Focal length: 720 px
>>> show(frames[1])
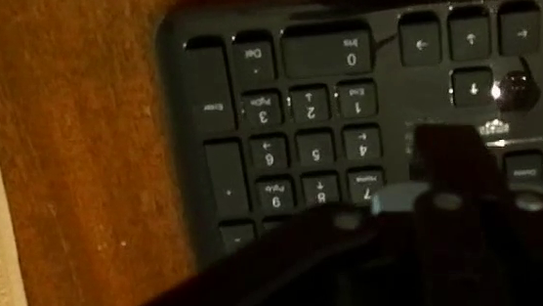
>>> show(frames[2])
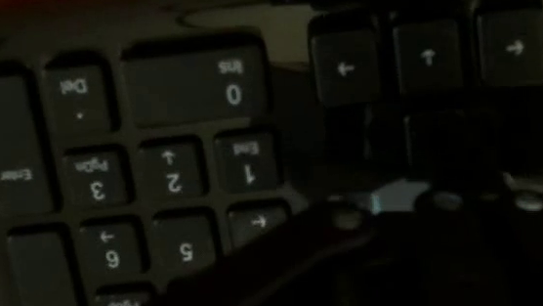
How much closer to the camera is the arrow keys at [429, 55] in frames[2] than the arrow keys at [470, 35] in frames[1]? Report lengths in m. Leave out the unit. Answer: 0.106
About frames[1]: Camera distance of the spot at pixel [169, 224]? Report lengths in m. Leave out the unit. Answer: 0.340
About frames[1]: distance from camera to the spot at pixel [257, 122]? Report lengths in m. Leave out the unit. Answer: 0.289
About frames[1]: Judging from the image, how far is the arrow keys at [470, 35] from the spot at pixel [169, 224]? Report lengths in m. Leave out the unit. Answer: 0.163
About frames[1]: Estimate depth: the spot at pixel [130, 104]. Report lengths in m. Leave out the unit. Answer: 0.311
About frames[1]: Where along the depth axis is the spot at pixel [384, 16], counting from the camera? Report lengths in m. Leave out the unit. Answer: 0.268
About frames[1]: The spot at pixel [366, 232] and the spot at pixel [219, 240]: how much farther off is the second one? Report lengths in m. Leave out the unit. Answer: 0.198
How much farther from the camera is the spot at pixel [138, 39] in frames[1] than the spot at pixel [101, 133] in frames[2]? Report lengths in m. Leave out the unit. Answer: 0.117
